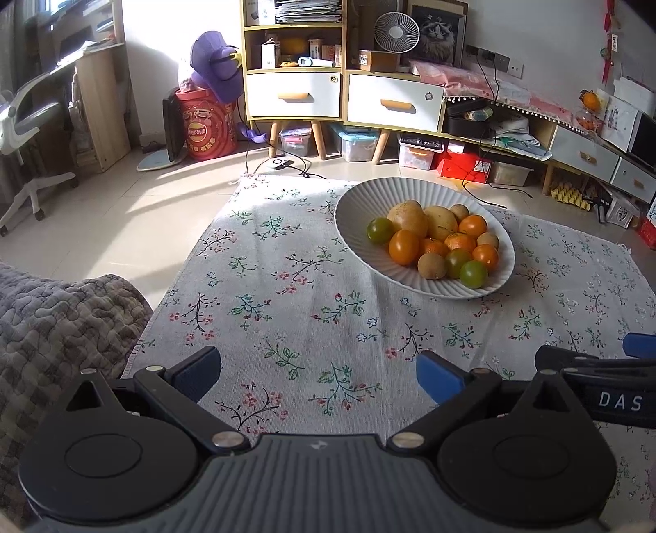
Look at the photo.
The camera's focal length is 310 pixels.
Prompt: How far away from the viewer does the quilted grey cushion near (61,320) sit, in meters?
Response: about 0.215 m

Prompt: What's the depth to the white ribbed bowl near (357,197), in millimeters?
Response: about 351 mm

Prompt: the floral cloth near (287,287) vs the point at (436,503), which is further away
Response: the floral cloth near (287,287)

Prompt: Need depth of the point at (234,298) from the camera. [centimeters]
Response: about 28.1 cm

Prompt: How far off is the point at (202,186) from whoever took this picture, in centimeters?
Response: about 108.2 cm

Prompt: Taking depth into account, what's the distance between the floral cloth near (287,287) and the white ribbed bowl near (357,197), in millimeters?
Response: about 140 mm

